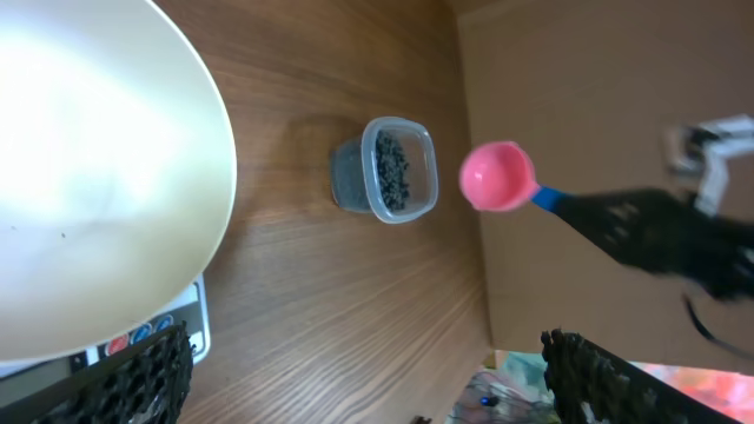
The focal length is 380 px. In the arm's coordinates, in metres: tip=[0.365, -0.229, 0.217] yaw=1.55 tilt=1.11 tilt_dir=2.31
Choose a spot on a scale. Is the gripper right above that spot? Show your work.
Scale: pixel (25, 377)
Where the gripper would land: (130, 320)
Error right in the image ≈ -0.011 m
Error up in the image ≈ -0.032 m
Image right, in the arm's axes = (cos(yaw), sin(yaw)) = (cos(1.55), sin(1.55)) = (0.021, 1.000)
Image up, in the arm's axes = (-sin(yaw), cos(yaw)) = (-1.000, 0.021)
Move = error right × image right + error up × image up = -0.011 × (0.021, 1.000) + (-0.032) × (-1.000, 0.021) = (0.032, -0.012) m
New position = tip + move = (0.365, -0.229) + (0.032, -0.012) = (0.397, -0.241) m
Length of the move = √(0.032² + (-0.012)²) = 0.034 m
Lined up (within 0.02 m)? 0.034 ≥ 0.02, so no
